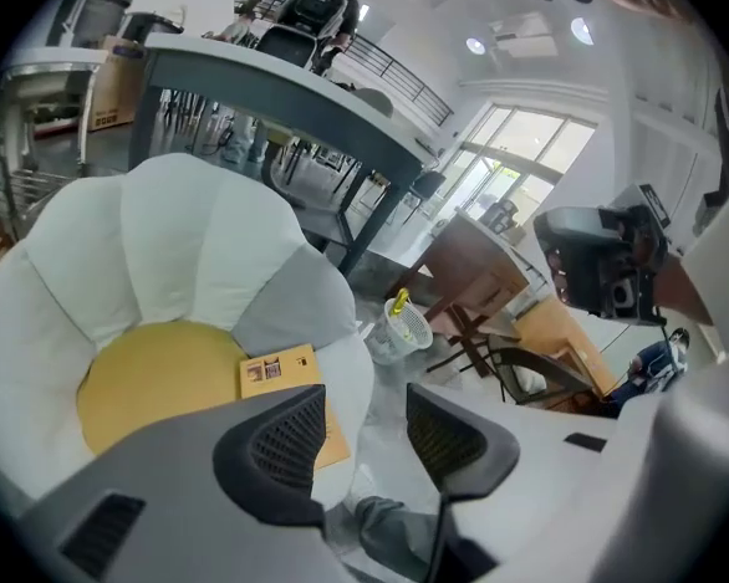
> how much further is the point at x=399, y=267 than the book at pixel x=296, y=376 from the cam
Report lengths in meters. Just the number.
0.86
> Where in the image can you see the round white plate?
Not found.
